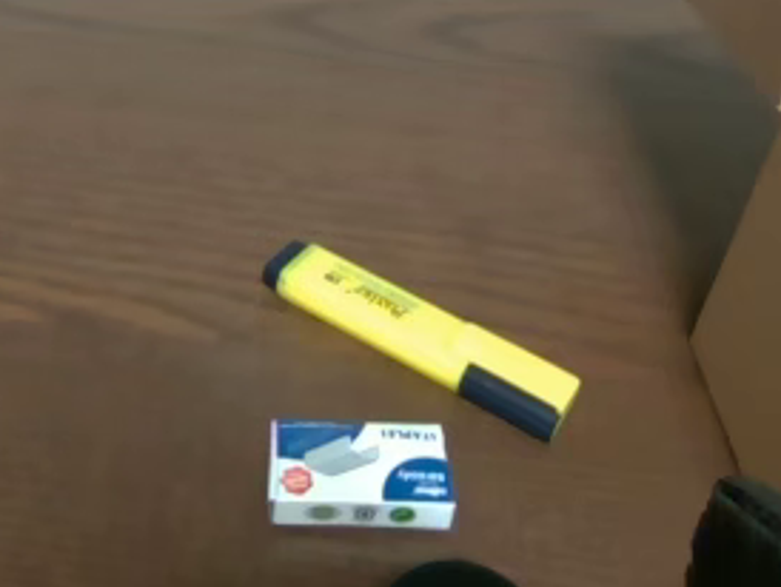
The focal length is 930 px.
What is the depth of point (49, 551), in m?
0.26
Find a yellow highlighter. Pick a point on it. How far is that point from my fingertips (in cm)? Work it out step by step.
Where the fingertips would meet: at (252, 526), depth ≈ 9.5 cm
Yellow highlighter: at (460, 354), depth ≈ 30.9 cm
Ahead = object depth - fingertip depth = 30.9 - 9.5 = 21.4 cm
Right of the fingertips ≈ 6.7 cm
Down from the fingertips ≈ 1.8 cm
Straight-line distance = sqrt(ahead^2 + right^2 + down^2) = sqrt(21.4^2 + 6.7^2 + 1.8^2) = 22.5 cm
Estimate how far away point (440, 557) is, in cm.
26.6
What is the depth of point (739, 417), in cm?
29.4
